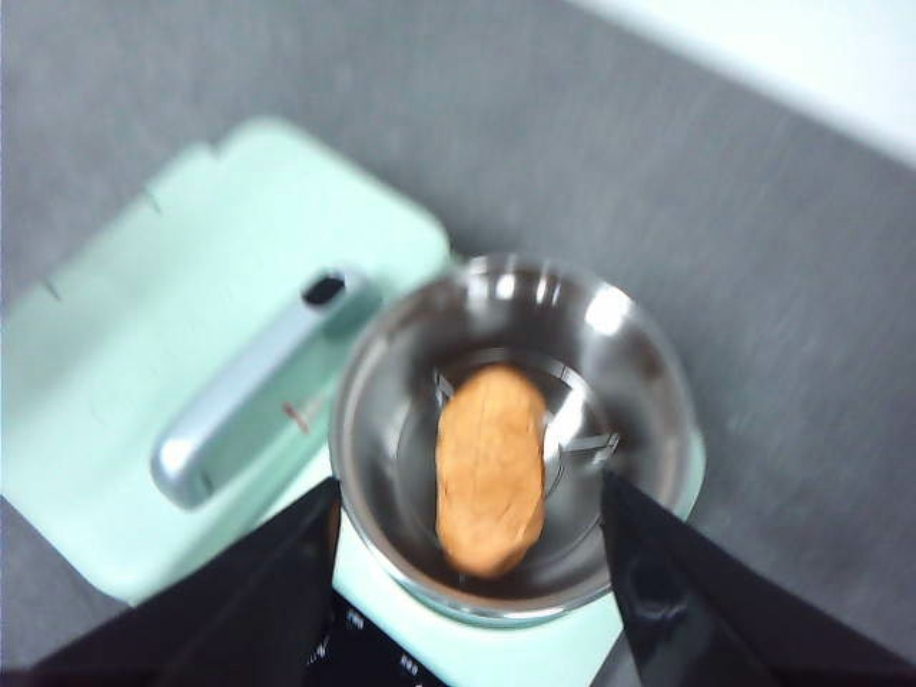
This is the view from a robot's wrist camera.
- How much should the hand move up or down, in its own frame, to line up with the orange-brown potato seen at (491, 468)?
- down by 77mm
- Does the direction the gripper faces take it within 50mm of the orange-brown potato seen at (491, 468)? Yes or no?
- no
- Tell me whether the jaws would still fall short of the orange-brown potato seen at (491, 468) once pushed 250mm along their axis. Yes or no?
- no
